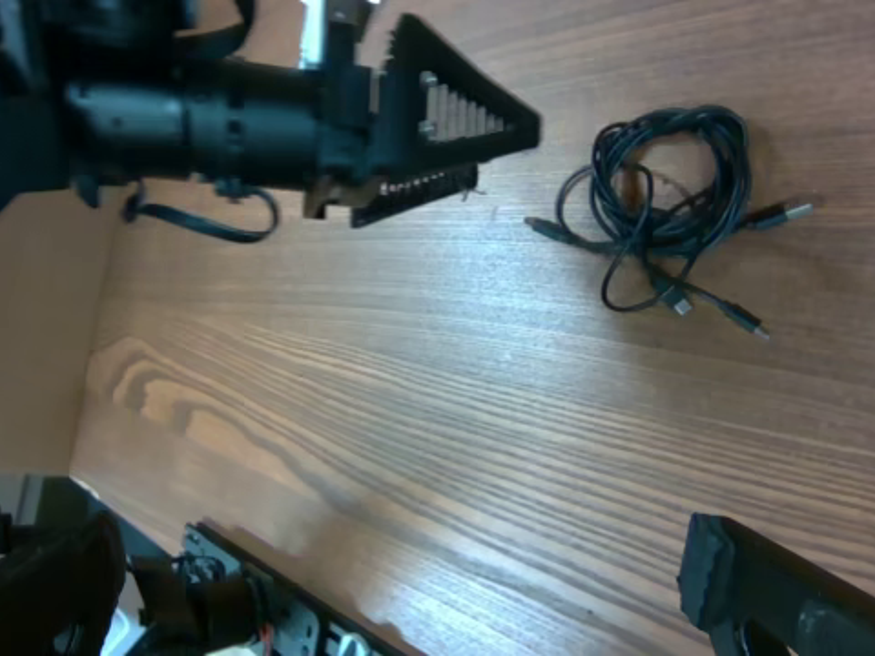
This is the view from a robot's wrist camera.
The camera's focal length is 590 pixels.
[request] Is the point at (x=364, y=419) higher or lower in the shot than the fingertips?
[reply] higher
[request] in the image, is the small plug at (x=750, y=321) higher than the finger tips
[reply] yes
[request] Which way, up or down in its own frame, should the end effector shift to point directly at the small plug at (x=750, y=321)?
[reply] down
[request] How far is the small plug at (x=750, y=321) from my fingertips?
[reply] ~10.7 inches
